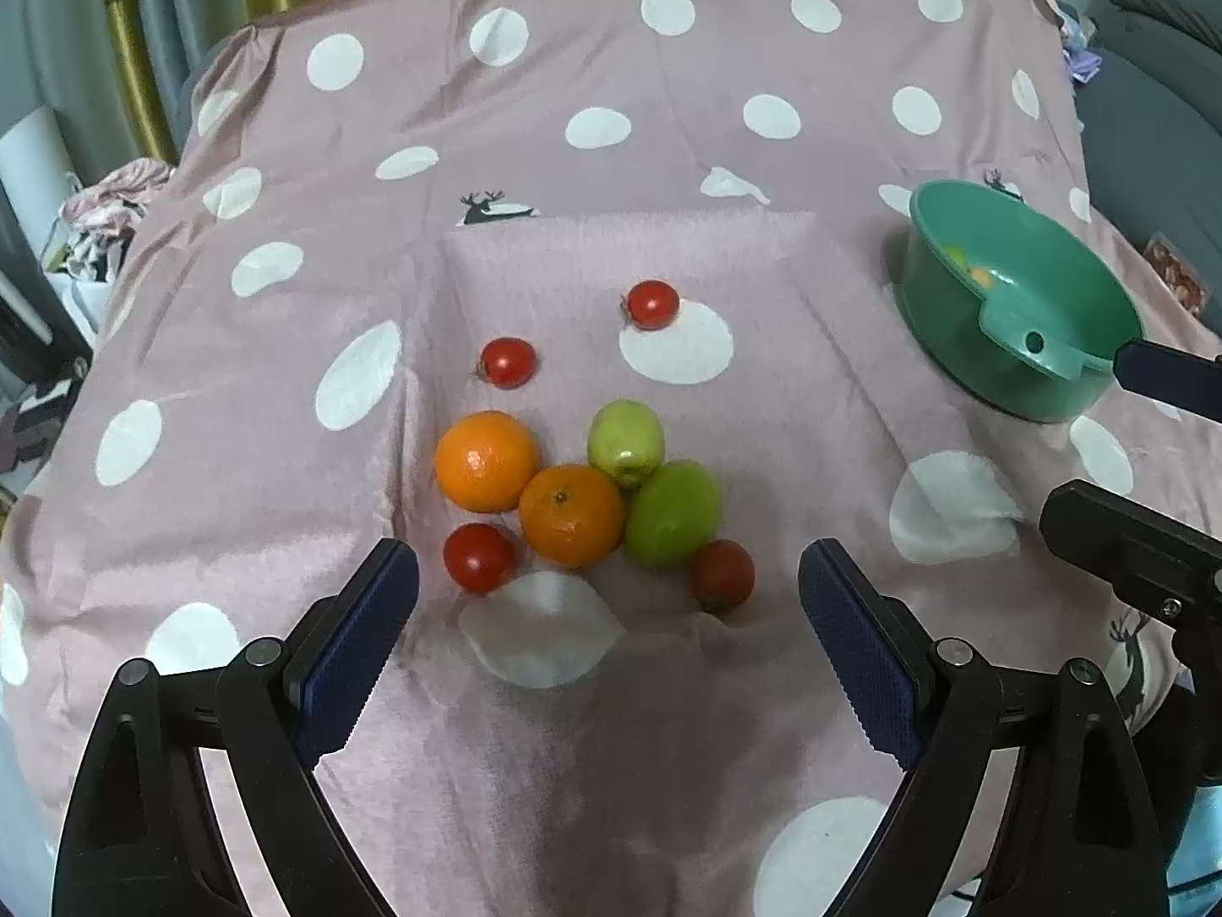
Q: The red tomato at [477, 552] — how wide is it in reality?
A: 2.9 cm
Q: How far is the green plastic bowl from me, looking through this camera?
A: 21.1 cm
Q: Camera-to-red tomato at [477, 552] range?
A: 19.9 cm
